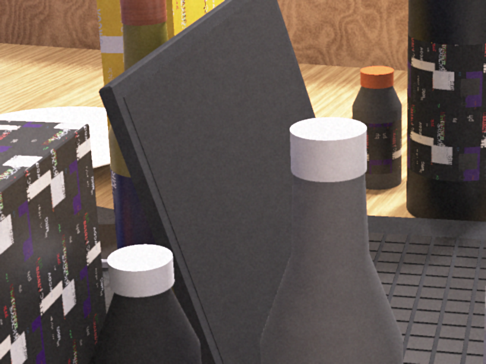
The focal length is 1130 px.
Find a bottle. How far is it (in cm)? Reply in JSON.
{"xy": [380, 126], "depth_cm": 101.2}
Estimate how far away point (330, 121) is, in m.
0.450
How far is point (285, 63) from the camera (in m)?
0.880
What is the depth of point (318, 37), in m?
1.469
